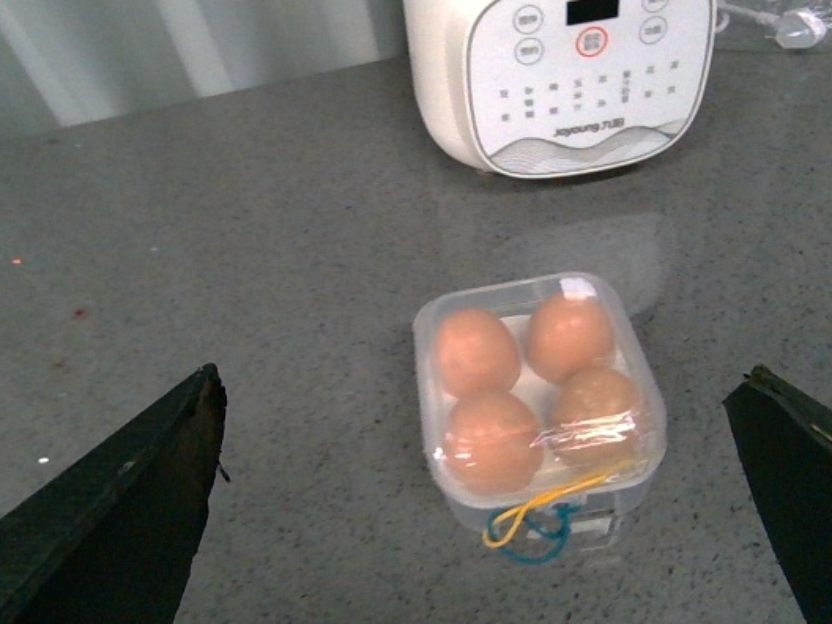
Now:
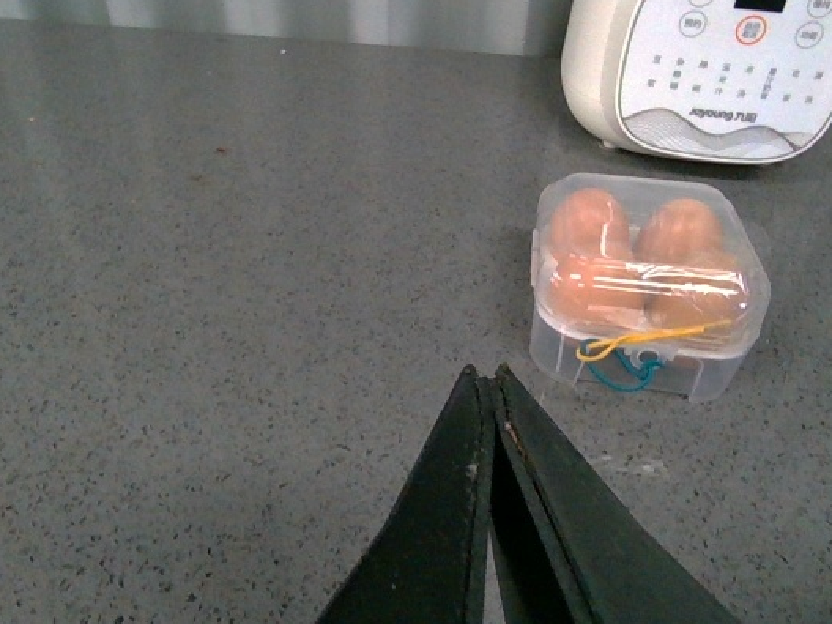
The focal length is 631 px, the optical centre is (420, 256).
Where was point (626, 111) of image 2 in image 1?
[489, 149]
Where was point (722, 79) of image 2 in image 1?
[577, 95]
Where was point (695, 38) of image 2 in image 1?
[536, 64]
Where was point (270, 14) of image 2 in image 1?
[98, 97]
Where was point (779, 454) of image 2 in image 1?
[714, 557]
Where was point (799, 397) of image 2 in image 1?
[724, 470]
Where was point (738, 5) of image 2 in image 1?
[570, 22]
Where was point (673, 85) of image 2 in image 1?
[529, 114]
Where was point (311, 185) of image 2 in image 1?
[184, 332]
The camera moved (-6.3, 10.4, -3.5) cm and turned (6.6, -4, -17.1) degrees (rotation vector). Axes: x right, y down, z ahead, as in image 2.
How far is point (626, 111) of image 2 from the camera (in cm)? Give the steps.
Same point in image 1: (489, 149)
Lens distortion: small
Without the rotation = (489, 149) rotated by (-6.6, 4, 17.1) degrees = (550, 252)
Shift in y = 252 - 111 = 141 px
Pixels from centre = 252 - 256 = -4 px
Depth = (focal length · move down - pixels from centre · move ahead) / shift = (631 · 10.4 - (-4) · (-3.5)) / 141 = (6562.4 - 14) / 141 = 6548.4 / 141 = 46.4 cm
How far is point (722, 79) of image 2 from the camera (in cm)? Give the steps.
Same point in image 1: (577, 95)
Lens distortion: small
Without the rotation = (577, 95) rotated by (-6.6, 4, 17.1) degrees = (651, 226)
Shift in y = 226 - 79 = 147 px
Pixels from centre = 226 - 256 = -30 px
Depth = (focal length · move down - pixels from centre · move ahead) / shift = (631 · 10.4 - (-30) · (-3.5)) / 147 = (6562.4 - 105) / 147 = 6457.4 / 147 = 43.9 cm
